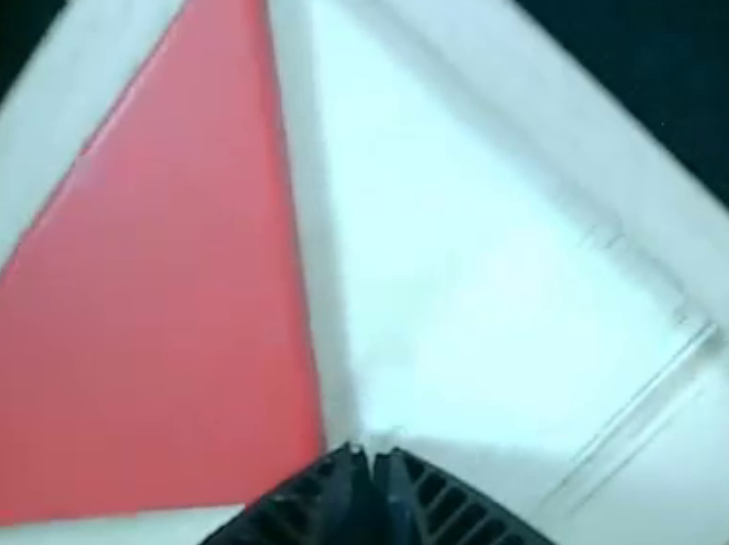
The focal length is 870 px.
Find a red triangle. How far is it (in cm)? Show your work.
Pixel: (126, 372)
Endpoints: (30, 231), (319, 430)
Apparent span = √((319 - 30)² + (430 - 231)²) = 351 px
Actual span ≈ 4.7 cm
Depth = focal length × actual span / apparent span = 870 × 4.7 / 351 = 11.6 cm
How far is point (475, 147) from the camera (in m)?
0.12
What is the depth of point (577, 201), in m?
0.12
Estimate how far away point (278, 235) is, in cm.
11.6
